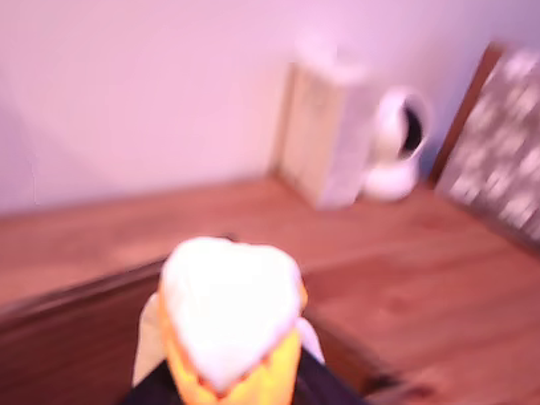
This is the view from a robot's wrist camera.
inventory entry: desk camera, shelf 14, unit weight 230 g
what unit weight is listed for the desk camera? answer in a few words 230 g
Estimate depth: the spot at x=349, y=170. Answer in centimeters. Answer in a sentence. The spot at x=349, y=170 has a depth from the camera of 64.9 cm.
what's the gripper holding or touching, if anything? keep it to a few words a white and orange-yellow object
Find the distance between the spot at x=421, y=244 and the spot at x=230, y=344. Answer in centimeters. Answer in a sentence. The distance from the spot at x=421, y=244 to the spot at x=230, y=344 is 58.1 cm.
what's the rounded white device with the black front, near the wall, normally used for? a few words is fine recording or monitoring video
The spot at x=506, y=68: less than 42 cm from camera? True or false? false
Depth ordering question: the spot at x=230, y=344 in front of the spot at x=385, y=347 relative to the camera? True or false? true
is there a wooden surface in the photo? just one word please yes
